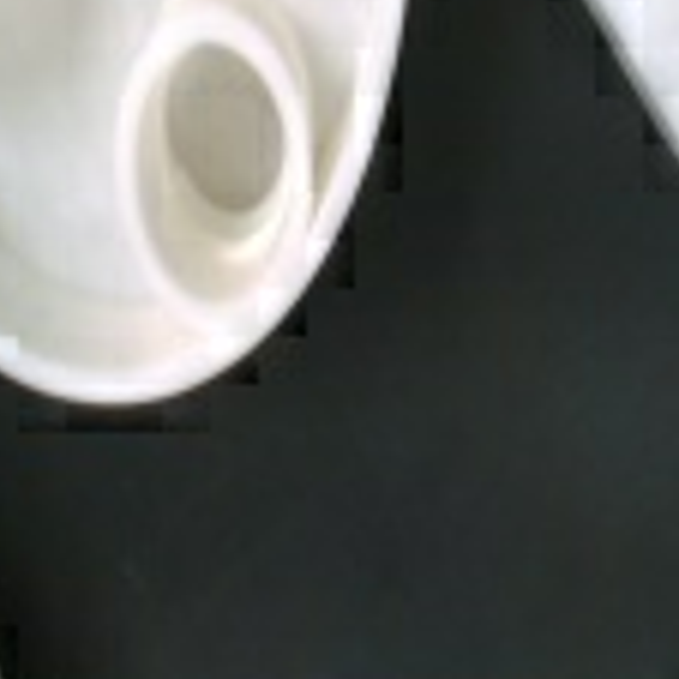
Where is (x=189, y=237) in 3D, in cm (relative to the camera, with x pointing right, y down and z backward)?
(-2.7, -1.0, -17.3)

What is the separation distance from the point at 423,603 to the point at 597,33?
8.0cm

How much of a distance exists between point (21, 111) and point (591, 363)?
0.117 m

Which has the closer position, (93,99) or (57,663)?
(93,99)

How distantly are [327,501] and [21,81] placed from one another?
77 mm

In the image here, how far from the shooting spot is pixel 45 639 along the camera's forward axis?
0.696ft

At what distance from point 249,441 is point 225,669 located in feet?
0.105

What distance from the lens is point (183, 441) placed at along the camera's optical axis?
0.666 ft

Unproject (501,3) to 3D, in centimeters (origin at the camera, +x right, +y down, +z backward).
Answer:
(3.2, -3.7, -18.5)

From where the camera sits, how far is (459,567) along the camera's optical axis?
211 millimetres

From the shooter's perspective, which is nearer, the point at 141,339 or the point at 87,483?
the point at 141,339

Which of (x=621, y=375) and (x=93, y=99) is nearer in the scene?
(x=93, y=99)

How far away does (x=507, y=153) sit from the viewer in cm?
19.1

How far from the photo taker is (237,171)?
0.185 metres

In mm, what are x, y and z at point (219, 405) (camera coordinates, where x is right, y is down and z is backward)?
(-25, 8, -202)

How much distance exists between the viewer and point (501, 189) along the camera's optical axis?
0.193 meters

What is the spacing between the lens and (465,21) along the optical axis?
186 mm

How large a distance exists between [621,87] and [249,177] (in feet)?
0.247

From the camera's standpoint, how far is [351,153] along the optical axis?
0.158m

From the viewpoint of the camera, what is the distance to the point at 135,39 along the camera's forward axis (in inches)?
6.86
